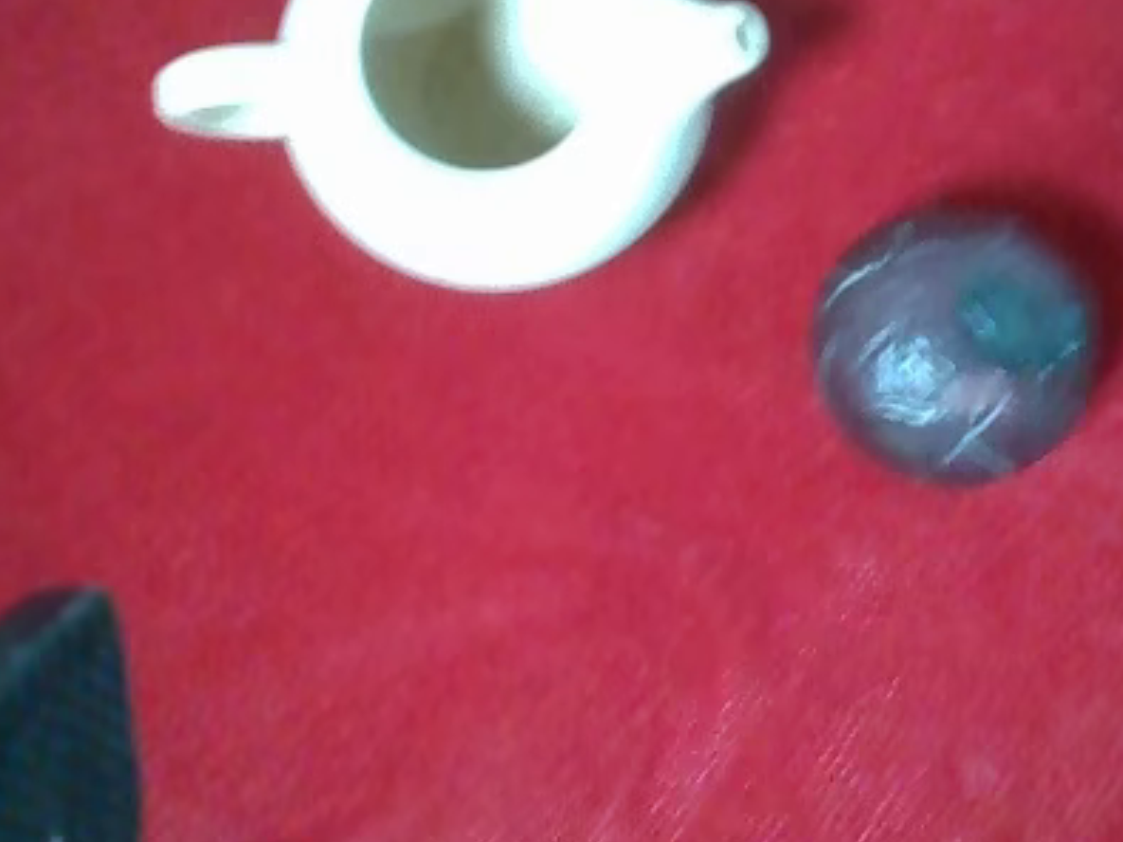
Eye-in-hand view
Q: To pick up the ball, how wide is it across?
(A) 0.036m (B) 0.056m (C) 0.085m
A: (B) 0.056m
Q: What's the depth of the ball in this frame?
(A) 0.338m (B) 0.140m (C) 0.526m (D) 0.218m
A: (A) 0.338m
